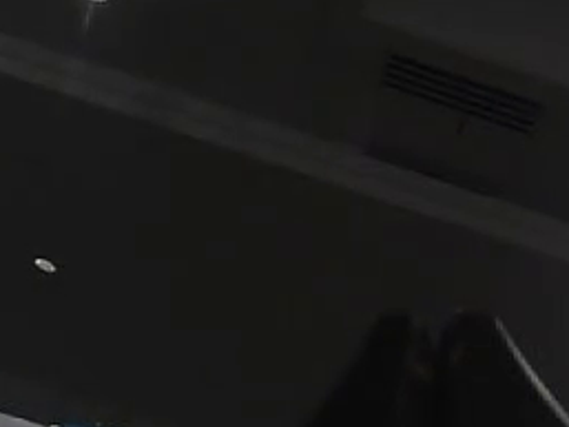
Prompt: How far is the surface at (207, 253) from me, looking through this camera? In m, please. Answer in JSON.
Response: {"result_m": 3.75}

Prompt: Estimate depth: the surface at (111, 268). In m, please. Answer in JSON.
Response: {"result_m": 3.92}

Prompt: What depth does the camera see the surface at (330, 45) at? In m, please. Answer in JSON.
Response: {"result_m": 3.20}

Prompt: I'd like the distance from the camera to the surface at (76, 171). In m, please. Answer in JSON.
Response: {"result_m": 3.67}

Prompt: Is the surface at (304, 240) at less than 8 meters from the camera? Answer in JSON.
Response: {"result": true}

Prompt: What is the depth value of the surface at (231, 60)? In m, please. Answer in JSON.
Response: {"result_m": 3.37}

